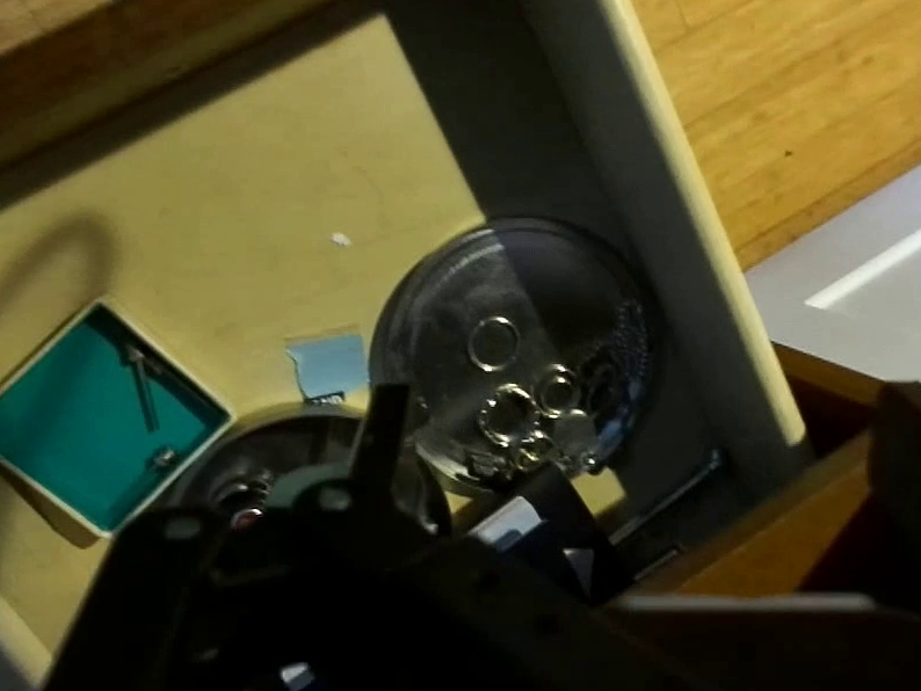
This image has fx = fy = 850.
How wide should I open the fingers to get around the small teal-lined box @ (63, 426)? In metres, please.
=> 0.072 m
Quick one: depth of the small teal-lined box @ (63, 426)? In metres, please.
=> 0.334 m
